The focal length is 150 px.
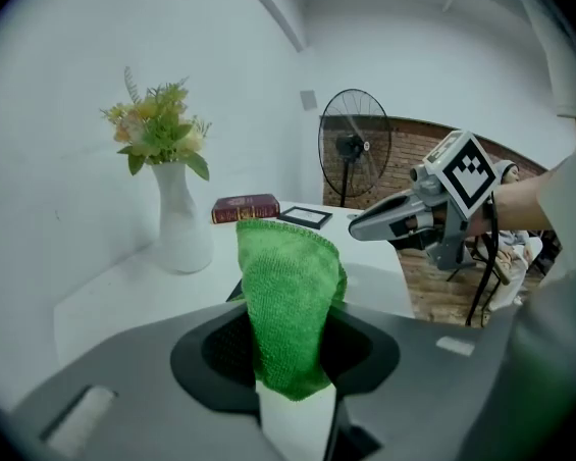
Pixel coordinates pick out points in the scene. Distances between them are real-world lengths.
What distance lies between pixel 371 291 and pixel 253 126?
2.796 feet

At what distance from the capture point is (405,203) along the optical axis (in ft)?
0.56

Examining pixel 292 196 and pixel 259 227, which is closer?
pixel 259 227

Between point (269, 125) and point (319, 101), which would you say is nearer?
point (269, 125)

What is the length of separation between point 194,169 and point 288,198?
1130mm

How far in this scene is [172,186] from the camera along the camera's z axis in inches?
8.11

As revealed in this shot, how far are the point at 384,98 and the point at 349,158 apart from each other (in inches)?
36.67

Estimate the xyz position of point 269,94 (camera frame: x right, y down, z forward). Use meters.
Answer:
(-0.107, -0.856, 0.767)

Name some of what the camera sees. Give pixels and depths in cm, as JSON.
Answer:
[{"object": "cloth", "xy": [286, 273], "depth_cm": 7.3}]

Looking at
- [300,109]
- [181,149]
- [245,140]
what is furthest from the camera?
[300,109]

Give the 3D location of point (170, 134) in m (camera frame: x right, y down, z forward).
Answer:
(-0.154, -0.128, 0.151)

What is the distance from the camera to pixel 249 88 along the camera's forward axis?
0.59 m

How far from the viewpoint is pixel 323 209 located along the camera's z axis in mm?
566

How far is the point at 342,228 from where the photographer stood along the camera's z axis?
432mm

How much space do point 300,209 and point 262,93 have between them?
75.7 centimetres

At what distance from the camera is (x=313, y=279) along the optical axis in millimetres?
78

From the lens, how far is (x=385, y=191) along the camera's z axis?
1.66 m

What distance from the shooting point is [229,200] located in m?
0.54
